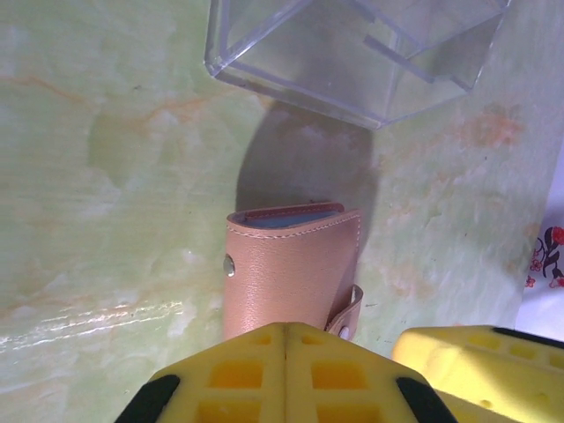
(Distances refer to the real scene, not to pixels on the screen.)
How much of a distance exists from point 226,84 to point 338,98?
6.0 centimetres

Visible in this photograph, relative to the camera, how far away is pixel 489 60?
274 millimetres

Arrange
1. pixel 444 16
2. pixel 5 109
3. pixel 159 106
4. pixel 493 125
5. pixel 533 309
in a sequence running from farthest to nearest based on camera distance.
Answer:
pixel 533 309 → pixel 493 125 → pixel 444 16 → pixel 159 106 → pixel 5 109

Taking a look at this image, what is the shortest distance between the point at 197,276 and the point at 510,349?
11.6 cm

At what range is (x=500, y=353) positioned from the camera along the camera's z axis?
0.391 ft

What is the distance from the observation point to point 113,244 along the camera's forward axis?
0.342ft

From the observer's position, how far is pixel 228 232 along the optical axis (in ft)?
0.384

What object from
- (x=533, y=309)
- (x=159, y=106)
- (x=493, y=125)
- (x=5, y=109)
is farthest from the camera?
(x=533, y=309)

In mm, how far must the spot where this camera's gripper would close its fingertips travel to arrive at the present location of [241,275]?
26

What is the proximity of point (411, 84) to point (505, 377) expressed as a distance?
0.155 metres

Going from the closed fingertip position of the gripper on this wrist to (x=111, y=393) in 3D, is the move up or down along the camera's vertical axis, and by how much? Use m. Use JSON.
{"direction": "down", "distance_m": 0.030}

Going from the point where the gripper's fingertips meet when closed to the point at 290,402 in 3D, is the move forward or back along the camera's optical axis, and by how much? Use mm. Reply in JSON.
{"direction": "back", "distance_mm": 39}

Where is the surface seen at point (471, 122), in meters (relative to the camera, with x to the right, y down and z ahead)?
(0.150, -0.070, 0.273)

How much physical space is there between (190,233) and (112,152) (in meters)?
0.038

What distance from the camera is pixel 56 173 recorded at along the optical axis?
0.297ft

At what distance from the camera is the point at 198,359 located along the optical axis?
0.231 feet

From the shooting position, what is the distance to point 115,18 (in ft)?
0.303

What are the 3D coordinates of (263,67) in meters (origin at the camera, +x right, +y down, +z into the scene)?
(-0.007, -0.053, 0.127)

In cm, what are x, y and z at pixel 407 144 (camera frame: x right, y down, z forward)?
(7.7, -4.1, 21.1)

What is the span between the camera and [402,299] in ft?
0.826

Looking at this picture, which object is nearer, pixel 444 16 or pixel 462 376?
pixel 462 376

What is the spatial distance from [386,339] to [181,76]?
0.730ft

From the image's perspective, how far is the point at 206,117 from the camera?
11.6cm

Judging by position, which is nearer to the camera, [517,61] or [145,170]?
[145,170]

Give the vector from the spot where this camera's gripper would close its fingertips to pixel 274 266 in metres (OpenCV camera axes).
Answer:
(-0.004, -0.012, 0.019)

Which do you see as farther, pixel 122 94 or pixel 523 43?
pixel 523 43

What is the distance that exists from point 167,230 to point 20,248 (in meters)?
0.040
